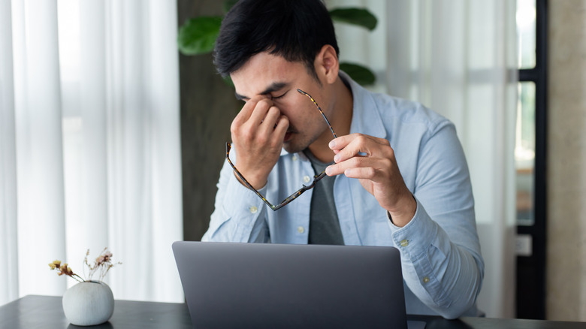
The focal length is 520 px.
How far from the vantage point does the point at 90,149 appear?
1709mm

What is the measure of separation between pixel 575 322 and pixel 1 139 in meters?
1.38

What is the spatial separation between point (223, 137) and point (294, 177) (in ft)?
4.38

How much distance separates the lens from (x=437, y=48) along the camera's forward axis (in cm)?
243

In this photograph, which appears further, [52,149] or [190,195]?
[190,195]

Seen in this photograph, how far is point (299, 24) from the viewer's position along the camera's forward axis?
1.32 metres

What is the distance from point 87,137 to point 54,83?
0.24 metres

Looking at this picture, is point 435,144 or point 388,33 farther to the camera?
point 388,33

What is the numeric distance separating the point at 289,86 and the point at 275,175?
0.96ft

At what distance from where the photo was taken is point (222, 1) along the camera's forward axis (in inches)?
106

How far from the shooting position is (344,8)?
7.20 feet

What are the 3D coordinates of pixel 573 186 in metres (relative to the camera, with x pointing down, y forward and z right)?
(0.10, 2.28, 1.23)

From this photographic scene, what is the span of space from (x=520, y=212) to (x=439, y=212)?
4.82 ft

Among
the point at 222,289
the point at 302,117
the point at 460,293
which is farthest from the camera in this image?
the point at 302,117

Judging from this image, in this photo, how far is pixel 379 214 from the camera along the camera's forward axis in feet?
4.50

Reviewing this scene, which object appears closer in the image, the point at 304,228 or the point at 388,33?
the point at 304,228

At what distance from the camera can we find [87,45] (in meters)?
1.70

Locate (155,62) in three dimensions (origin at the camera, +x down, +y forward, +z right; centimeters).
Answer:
(-40, 205, -55)

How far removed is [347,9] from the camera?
85.6 inches

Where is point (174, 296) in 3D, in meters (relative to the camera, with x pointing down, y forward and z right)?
(0.53, 2.10, -0.48)

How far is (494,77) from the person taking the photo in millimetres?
2354

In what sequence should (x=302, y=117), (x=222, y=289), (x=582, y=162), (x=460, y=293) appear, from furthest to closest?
(x=582, y=162), (x=302, y=117), (x=460, y=293), (x=222, y=289)

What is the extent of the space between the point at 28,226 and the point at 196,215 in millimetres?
1055
